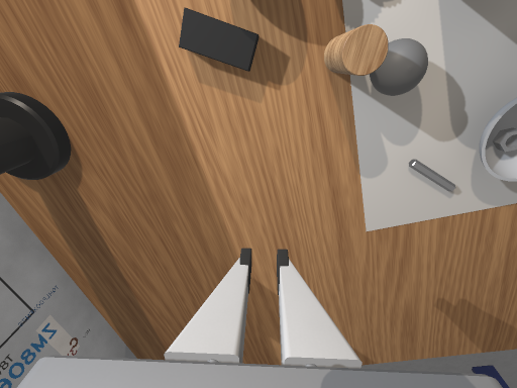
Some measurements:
**Question:** right shift needed to reach the driver bit? Reply YES or NO.
**Answer:** YES

**Question:** right shift needed to reach the surface at column 223, row 9? Reply YES or NO.
**Answer:** NO

**Question:** right shift needed to reach the nut? Reply YES or NO.
**Answer:** YES

